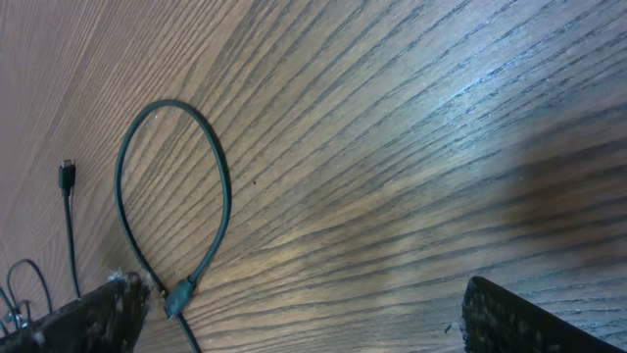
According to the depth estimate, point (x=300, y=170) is 16.3cm from the camera.
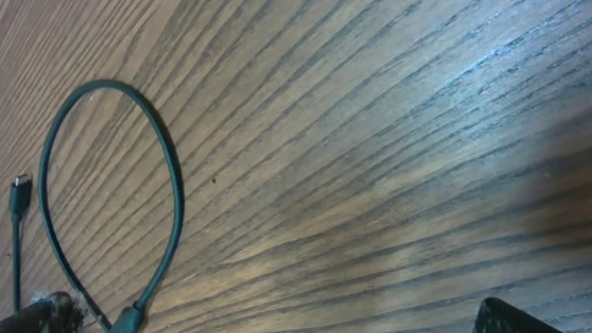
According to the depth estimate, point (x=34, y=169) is 26.7cm from the camera.
